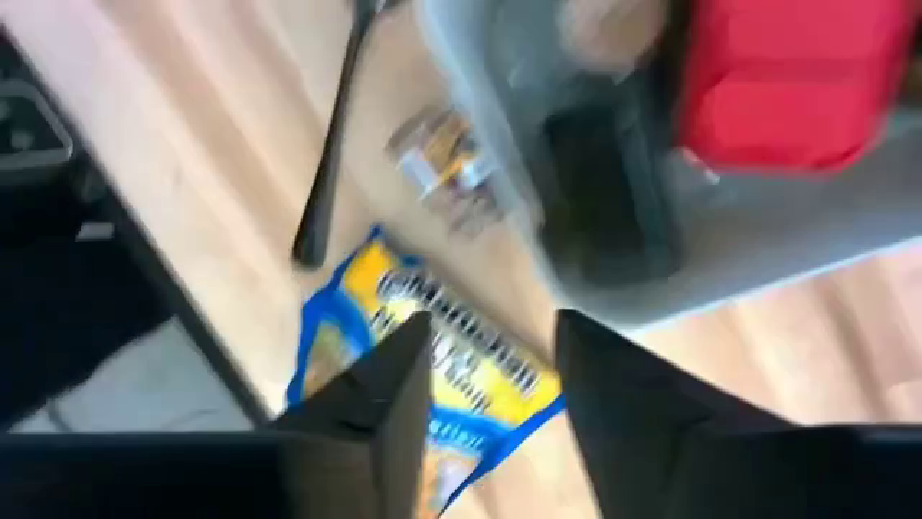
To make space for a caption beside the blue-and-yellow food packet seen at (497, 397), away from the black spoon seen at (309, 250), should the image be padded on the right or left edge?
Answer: right
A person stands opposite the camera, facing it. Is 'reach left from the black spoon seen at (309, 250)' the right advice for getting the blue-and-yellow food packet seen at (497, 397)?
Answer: yes
